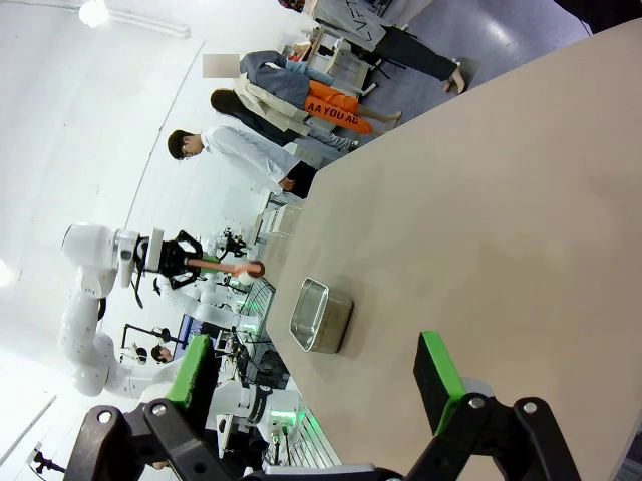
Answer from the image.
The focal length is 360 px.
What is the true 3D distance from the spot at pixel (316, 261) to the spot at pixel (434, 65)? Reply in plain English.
Estimated: 181 cm.
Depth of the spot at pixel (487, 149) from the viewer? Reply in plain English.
About 42 cm from the camera.
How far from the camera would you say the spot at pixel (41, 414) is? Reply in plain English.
Close to 259 cm.
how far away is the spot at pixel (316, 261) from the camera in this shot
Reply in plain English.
About 95 cm.
